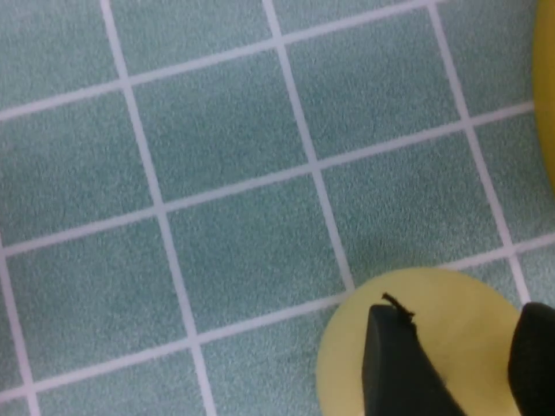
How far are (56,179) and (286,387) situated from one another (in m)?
0.09

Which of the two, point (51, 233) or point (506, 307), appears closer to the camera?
point (506, 307)

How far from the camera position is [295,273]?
15.5cm

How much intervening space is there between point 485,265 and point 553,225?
0.02m

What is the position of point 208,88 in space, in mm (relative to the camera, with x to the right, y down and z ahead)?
(-21, -37, 161)

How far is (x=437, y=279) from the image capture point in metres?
0.14

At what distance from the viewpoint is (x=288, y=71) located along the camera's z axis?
0.16 meters

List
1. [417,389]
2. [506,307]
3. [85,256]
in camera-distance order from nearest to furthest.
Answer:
[417,389], [506,307], [85,256]

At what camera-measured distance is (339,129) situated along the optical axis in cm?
16.1

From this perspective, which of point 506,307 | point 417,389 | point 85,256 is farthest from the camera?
point 85,256

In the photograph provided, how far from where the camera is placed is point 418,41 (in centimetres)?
16.6

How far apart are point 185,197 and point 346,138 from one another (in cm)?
5.2

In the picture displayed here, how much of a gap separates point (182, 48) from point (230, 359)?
0.314ft

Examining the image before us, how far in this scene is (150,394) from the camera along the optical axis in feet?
0.49

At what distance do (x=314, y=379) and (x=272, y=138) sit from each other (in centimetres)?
7.3

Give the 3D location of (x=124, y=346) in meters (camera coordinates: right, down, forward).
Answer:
(-0.044, 0.040, 0.150)

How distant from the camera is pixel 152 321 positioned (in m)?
0.15

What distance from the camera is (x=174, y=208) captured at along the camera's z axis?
0.510 ft

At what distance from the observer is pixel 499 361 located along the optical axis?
0.395 ft

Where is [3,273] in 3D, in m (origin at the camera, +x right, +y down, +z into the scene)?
(-0.080, 0.019, 0.150)

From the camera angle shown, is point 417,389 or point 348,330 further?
point 348,330

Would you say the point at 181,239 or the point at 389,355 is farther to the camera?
the point at 181,239
